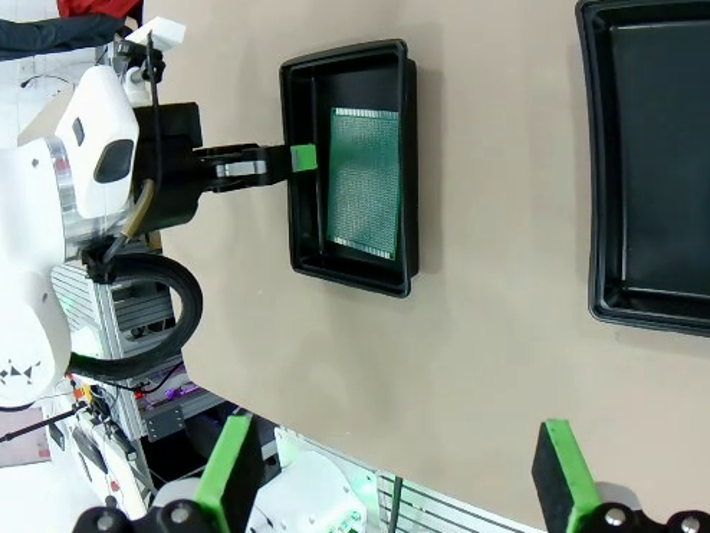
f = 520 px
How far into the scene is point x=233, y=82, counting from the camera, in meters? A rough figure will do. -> Approx. 0.52 m
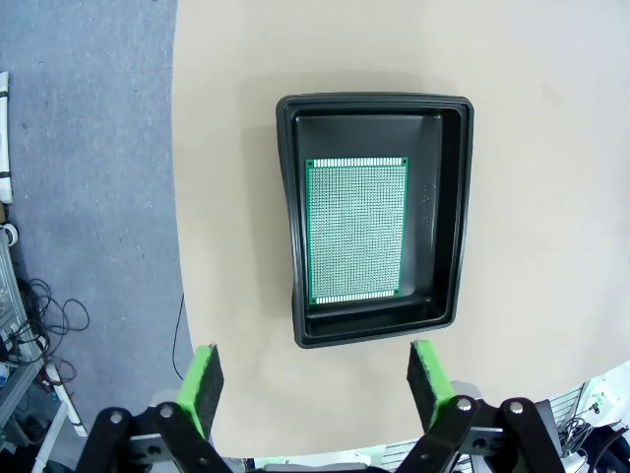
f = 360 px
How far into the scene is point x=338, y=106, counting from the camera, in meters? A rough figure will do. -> Approx. 0.22 m
